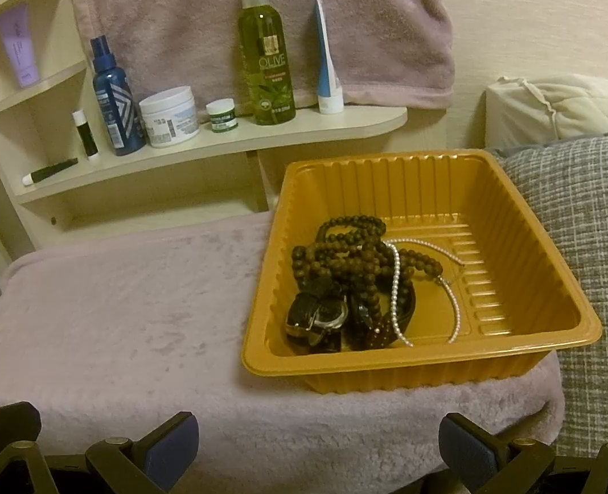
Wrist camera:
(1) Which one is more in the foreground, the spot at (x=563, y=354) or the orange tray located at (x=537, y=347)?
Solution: The closer one is the orange tray located at (x=537, y=347).
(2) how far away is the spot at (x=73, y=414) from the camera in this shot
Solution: It's roughly 291 millimeters from the lens.
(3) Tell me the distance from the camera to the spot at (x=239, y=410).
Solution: It's about 274 millimeters away.
